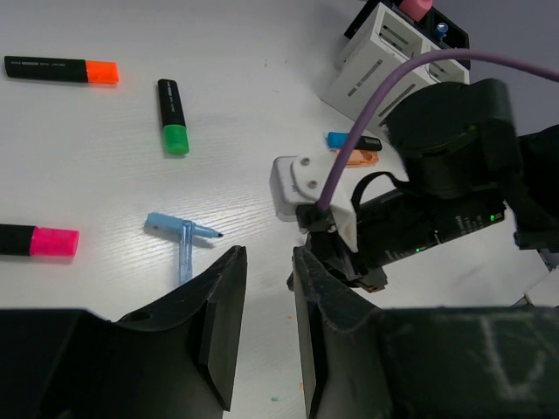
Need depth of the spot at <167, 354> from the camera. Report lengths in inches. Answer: 2.1 inches
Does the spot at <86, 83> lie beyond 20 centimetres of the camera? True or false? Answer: true
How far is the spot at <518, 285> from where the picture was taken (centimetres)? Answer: 61.0 centimetres
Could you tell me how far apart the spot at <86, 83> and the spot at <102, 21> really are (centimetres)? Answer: 10.4 centimetres
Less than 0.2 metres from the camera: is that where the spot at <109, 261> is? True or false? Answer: false
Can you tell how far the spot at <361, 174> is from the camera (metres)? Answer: 0.532 metres
